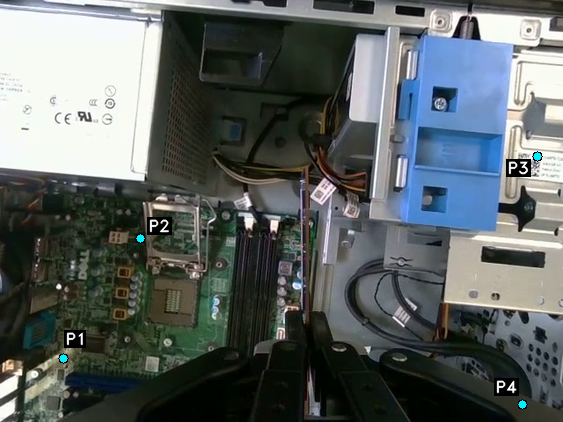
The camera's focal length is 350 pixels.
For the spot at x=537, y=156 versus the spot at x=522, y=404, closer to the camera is the spot at x=522, y=404.
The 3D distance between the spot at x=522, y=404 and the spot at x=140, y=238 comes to 29 cm.
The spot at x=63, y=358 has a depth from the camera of 31 cm.
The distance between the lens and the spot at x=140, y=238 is 31 cm.
